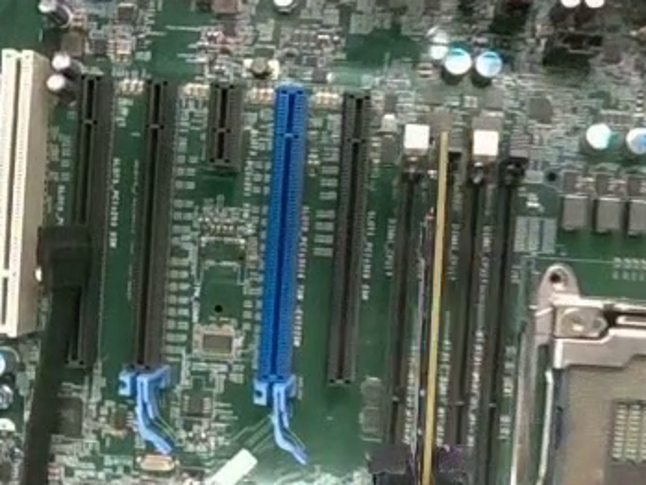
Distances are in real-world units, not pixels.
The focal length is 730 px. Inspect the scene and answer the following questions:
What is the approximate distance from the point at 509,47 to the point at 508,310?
0.08 metres

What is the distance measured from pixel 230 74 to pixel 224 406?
0.349ft

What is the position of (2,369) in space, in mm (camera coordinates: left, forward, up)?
(100, 234, -40)

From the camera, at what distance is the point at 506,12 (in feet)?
0.71

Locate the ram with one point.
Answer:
(435, 350)

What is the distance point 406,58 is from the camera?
0.761 ft

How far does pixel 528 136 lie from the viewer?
9.01 inches

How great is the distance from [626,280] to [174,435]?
15.4 centimetres

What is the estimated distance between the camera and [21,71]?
224mm

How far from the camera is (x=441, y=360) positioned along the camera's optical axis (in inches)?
9.07

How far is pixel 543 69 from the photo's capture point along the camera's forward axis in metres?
0.23

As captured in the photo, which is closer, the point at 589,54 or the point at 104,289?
the point at 589,54

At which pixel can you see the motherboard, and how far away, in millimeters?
(232, 311), 237 millimeters

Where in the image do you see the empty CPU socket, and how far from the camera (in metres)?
(633,422), 0.227 metres

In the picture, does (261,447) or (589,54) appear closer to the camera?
(589,54)

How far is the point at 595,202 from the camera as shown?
0.23 meters

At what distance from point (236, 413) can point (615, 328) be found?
0.409ft

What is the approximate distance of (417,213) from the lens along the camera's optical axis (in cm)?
23.0

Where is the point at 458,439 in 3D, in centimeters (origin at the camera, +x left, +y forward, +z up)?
(-4.3, 23.0, -6.3)
